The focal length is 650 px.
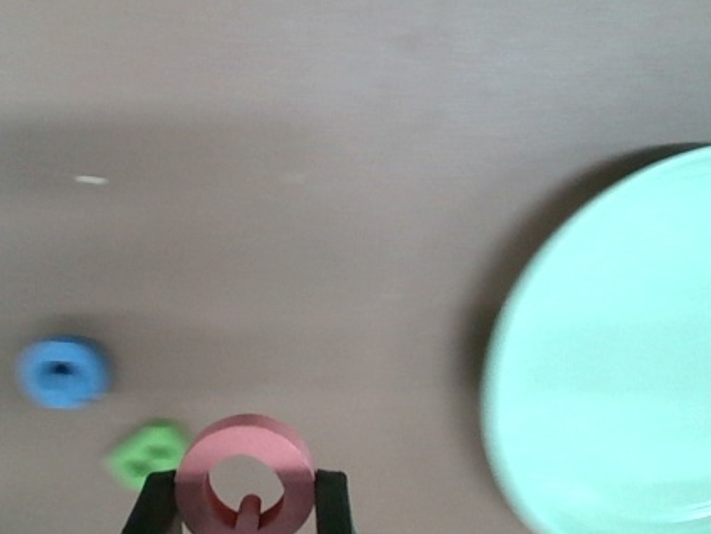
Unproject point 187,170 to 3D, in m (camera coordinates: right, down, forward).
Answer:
(-0.068, -0.039, 0.259)

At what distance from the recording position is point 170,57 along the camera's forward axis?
0.248 metres

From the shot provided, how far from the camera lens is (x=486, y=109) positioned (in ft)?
0.885

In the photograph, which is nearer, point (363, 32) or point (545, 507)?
point (363, 32)

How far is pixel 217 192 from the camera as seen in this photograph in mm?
263

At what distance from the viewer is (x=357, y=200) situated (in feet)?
0.890

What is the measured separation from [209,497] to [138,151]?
0.156 m

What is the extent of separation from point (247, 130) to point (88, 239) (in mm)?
80

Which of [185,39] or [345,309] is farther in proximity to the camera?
[345,309]

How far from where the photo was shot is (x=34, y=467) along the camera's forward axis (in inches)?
11.06

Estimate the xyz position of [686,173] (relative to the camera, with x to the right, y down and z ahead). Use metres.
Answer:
(0.132, -0.038, 0.275)

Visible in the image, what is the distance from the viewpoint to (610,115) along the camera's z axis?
0.910 feet

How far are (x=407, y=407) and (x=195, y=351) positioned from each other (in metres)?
0.098

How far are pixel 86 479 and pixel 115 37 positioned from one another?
194 mm

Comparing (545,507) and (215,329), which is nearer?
(215,329)

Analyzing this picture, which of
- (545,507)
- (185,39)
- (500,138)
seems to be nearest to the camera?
(185,39)

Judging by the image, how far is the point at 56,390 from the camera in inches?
10.50

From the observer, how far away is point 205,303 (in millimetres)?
273

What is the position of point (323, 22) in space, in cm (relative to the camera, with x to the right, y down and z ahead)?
(-1.3, -9.5, 25.3)

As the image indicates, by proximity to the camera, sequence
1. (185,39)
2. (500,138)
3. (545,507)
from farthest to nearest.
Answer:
(545,507)
(500,138)
(185,39)

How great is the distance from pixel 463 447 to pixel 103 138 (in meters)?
0.208

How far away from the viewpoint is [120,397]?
0.913 feet

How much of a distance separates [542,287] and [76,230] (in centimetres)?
19.4
